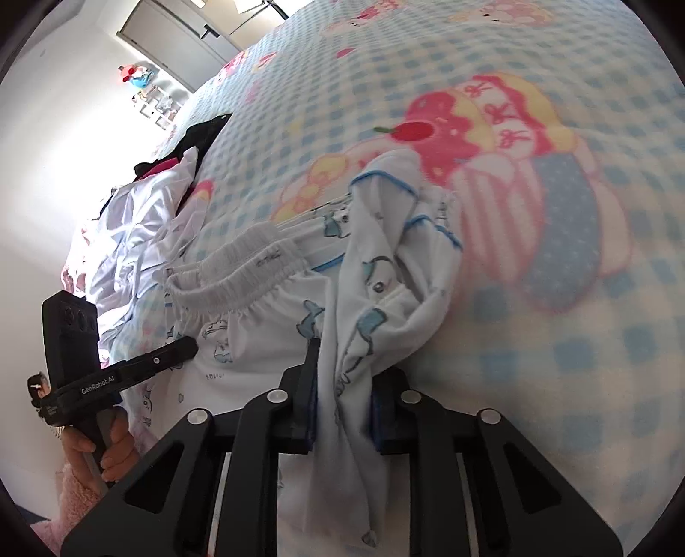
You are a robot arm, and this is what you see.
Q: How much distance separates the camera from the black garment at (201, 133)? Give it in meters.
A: Looks like 0.47 m.
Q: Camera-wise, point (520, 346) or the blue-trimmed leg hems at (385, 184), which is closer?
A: Pretty sure it's point (520, 346).
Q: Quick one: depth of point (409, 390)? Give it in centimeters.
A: Depth: 8 cm.
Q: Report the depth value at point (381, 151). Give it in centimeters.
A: It's 17 cm away.
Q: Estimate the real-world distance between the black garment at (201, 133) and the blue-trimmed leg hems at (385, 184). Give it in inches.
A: My estimate is 22 in.
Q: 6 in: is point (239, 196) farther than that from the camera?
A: Yes
